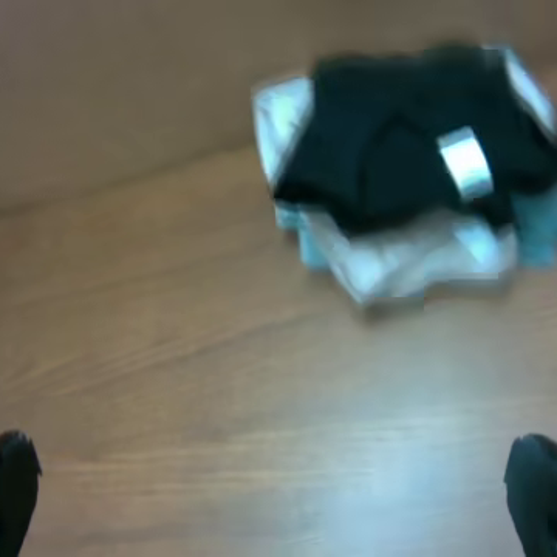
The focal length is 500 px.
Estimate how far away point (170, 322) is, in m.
0.576
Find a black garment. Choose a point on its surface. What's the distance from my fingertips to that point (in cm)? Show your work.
Where the fingertips would meet: pixel (270, 461), depth ≈ 9.5 cm
Black garment: pixel (365, 170), depth ≈ 41.0 cm
Ahead = object depth − fingertip depth = 41.0 − 9.5 = 31.5 cm
Right of the fingertips ≈ 7.8 cm
Down from the fingertips ≈ -12.1 cm
Total distance = √(ahead² + right² + down²) = √(31.5² + 7.8² + (-12.1)²) = 34.6 cm
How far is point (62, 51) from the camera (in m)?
0.512
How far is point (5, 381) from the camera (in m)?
0.606
